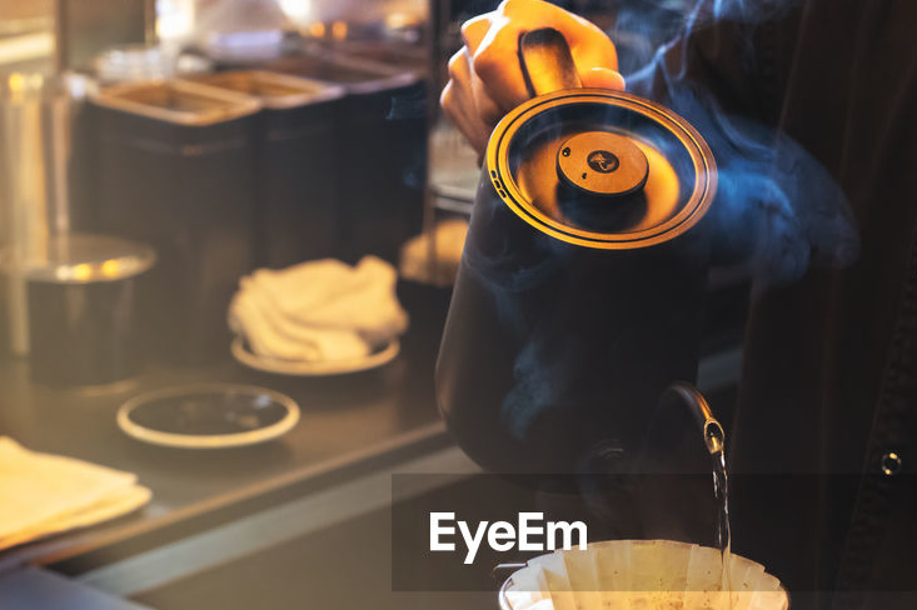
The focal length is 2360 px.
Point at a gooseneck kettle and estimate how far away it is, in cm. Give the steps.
Position in the image: (574, 276)
Edges: (533, 481), (613, 90)
Span in pixels = √((613 - 533)² + (481 - 90)²) = 399 px
Physical span ≈ 18.8 cm
Depth = focal length · physical span / span in pixels = 2360 · 18.8 / 399 = 111.2 cm
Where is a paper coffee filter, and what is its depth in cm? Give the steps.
Position in the image: (644, 595)
Edges: (504, 591), (786, 598)
Span in pixels = √((786 - 504)² + (598 - 591)²) = 282 px
Physical span ≈ 10.5 cm
Depth = focal length · physical span / span in pixels = 2360 · 10.5 / 282 = 87.9 cm
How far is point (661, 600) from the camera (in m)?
0.880
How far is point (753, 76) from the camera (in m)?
1.174
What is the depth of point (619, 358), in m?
1.139
